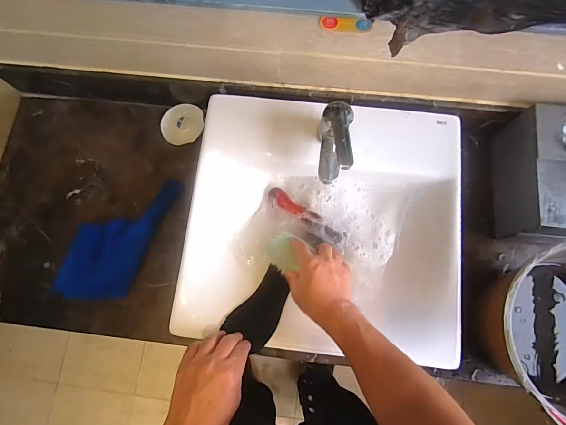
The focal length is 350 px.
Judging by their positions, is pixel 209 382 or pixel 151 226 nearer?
pixel 209 382

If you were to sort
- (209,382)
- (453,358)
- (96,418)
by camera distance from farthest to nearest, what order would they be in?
(96,418), (453,358), (209,382)

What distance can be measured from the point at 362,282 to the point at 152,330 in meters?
0.410

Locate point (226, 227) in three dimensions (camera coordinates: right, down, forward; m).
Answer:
(-0.100, 0.026, 0.610)

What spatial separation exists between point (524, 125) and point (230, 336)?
636 millimetres

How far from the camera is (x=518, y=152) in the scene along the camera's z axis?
64.2 cm

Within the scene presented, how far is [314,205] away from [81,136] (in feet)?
1.801

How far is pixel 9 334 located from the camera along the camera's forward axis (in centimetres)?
131.7

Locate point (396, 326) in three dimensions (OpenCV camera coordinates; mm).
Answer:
(187, 187, 570)

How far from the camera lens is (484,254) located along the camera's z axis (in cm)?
68.3

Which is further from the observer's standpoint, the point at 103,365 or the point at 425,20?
the point at 103,365

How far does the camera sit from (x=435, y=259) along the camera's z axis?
574mm

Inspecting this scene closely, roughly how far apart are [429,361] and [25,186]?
85.3cm

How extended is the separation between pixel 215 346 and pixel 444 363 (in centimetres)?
34.8

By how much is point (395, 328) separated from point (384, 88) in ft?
1.420

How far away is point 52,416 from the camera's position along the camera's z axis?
126.0 cm

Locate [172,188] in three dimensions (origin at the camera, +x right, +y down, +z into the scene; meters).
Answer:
(-0.233, -0.050, 0.730)

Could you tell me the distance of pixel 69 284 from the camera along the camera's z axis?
2.222 feet

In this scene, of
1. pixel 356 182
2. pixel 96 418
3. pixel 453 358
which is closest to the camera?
pixel 453 358

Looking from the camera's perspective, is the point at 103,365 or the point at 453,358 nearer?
the point at 453,358

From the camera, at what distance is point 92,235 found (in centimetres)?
67.9

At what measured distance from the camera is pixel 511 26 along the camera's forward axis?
428mm

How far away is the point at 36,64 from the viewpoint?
0.685 meters
